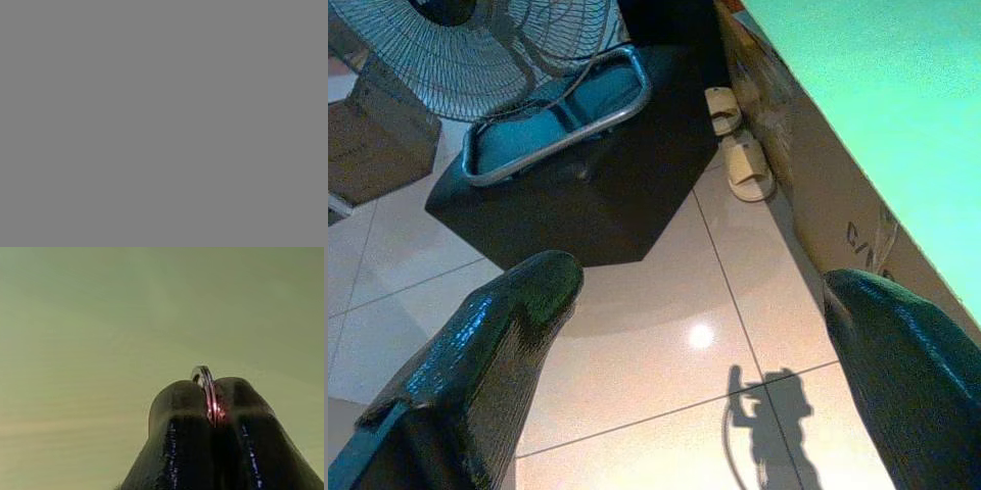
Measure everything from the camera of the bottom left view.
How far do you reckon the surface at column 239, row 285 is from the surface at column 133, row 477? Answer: 15.4 centimetres
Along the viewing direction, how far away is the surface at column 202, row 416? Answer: 7.9 centimetres
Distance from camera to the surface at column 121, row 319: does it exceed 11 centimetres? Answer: yes
